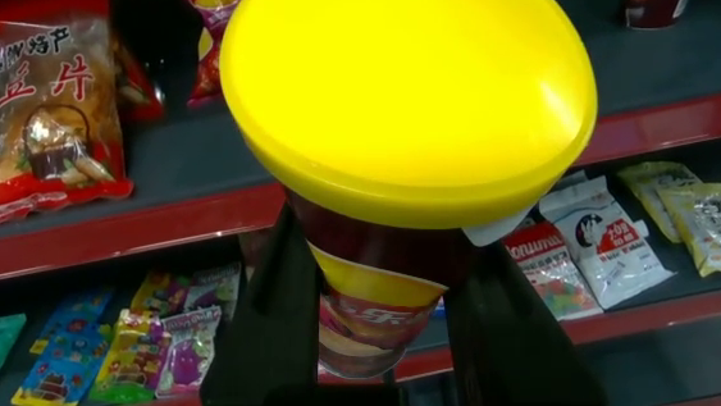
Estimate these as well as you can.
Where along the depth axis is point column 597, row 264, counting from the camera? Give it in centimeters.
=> 70 centimeters
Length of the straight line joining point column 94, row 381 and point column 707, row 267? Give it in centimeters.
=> 103 centimeters
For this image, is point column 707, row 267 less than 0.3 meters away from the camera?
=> no
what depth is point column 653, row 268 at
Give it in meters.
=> 0.70 meters
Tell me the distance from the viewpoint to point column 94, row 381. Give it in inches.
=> 26 inches
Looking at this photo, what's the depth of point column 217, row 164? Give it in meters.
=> 0.39 meters
